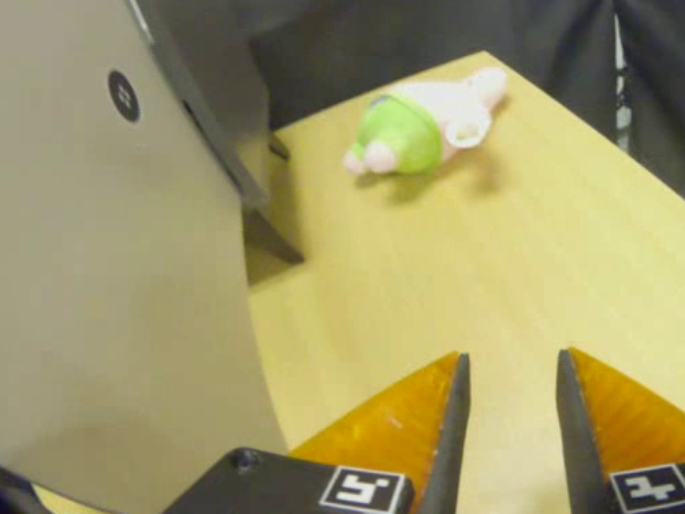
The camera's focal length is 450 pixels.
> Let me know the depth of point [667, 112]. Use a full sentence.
The picture puts point [667, 112] at a depth of 74.5 cm.
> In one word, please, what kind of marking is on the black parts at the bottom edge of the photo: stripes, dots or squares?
Squares
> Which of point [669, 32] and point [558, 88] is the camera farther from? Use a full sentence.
Between point [669, 32] and point [558, 88], the one lying at greater depth is point [558, 88].
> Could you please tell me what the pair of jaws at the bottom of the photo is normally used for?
Gripping and picking up objects
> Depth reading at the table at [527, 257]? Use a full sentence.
Looking through the camera, the table at [527, 257] is about 35.7 cm away.
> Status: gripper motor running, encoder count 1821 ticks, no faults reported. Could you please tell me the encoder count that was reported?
1821 ticks
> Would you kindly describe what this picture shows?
A gripper with orange and dark grey jaws is held over a light wooden table, with a pink and green toy lying near the far edge and a large greyish panel-like object on the left.
